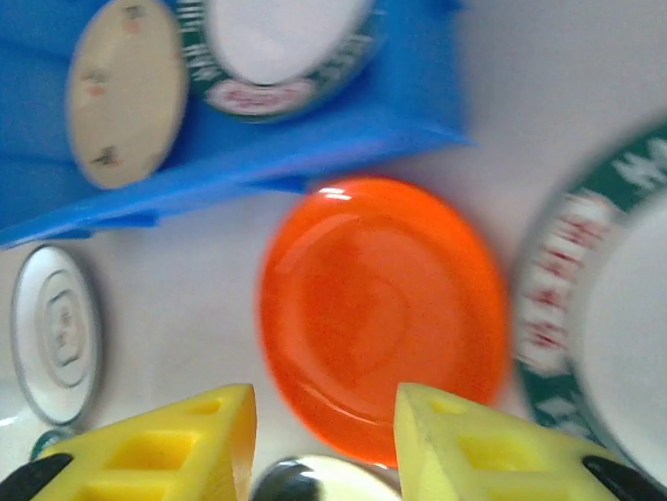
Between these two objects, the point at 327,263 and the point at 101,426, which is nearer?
the point at 327,263

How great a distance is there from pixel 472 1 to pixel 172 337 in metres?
0.307

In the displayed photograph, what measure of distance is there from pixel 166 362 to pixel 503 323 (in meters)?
0.271

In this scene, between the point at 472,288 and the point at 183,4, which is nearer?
the point at 472,288

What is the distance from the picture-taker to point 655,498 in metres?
0.057

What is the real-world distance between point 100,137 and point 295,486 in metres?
0.316

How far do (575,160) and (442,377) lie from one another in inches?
4.57

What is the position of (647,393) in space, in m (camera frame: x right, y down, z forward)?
(0.126, 0.057, 0.187)

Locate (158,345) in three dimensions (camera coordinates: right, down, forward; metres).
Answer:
(-0.143, 0.078, 0.373)

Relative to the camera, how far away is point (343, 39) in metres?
0.238

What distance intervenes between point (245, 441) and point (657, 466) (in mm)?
185

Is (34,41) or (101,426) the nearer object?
(34,41)

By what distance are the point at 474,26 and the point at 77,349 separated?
1.427ft

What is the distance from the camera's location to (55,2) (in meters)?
0.387

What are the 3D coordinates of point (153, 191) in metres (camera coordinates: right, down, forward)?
(-0.085, -0.028, 0.215)

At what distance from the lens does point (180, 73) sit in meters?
0.324

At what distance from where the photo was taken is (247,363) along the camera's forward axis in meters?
0.316

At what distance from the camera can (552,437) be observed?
70 mm

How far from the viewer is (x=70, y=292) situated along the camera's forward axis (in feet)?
1.459

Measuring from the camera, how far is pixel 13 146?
35.5 centimetres

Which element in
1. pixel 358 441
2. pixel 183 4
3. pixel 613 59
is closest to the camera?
pixel 613 59

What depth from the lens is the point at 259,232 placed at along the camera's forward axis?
306 millimetres

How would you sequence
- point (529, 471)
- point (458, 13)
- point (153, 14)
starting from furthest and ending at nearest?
point (153, 14), point (458, 13), point (529, 471)
